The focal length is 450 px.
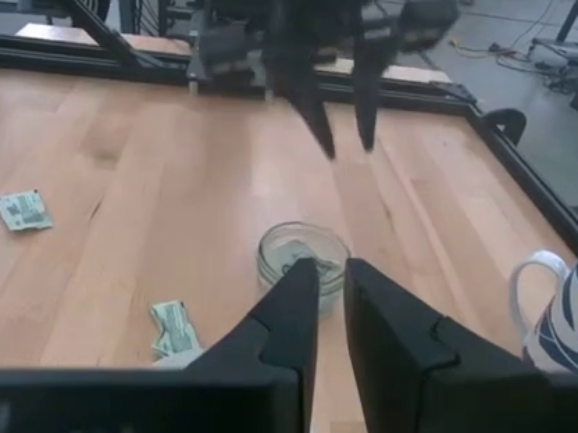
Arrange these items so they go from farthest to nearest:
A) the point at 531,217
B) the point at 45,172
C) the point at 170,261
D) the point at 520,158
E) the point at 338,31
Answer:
the point at 520,158 → the point at 531,217 → the point at 45,172 → the point at 170,261 → the point at 338,31

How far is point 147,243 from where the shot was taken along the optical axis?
0.395 metres

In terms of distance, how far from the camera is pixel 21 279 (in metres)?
0.343

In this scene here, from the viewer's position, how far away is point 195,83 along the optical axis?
64.1cm

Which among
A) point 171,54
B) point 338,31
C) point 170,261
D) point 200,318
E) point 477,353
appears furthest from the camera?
point 171,54

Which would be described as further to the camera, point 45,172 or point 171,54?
point 171,54

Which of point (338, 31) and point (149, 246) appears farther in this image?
point (149, 246)

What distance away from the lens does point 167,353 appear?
308 millimetres

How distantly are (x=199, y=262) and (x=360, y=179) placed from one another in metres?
0.229

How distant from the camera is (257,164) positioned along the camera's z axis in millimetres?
522

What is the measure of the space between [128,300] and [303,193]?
8.67 inches

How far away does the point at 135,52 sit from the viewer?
64.3cm

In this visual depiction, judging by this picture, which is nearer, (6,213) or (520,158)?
(6,213)

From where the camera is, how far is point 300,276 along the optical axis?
9.4 centimetres

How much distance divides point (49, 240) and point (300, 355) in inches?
14.75

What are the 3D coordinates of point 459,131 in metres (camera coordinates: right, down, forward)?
(0.256, -0.129, 0.679)

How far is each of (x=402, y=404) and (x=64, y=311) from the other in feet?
1.040

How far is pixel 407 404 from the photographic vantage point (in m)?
0.067

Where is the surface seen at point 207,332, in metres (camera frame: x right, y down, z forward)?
(-0.060, 0.085, 0.332)

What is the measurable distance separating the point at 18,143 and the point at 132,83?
201mm

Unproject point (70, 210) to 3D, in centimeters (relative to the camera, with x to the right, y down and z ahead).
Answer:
(-20.0, -0.6, 41.2)

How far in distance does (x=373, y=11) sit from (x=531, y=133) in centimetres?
310.7

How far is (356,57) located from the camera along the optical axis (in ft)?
1.068
